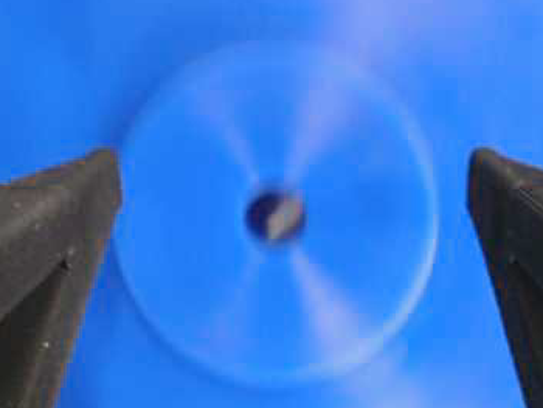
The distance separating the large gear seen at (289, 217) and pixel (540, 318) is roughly 96 millimeters.
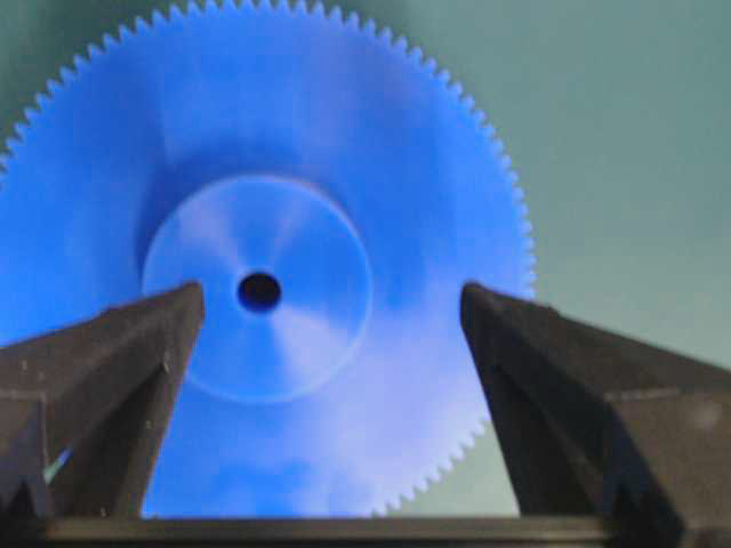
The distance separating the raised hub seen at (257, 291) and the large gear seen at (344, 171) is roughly 39 millimeters.
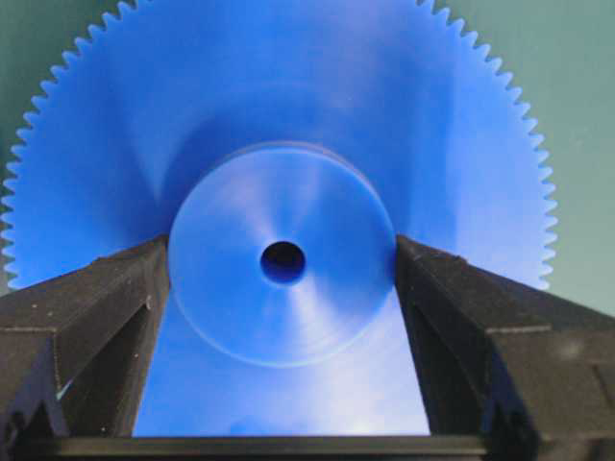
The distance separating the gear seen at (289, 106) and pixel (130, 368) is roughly 78 millimeters.
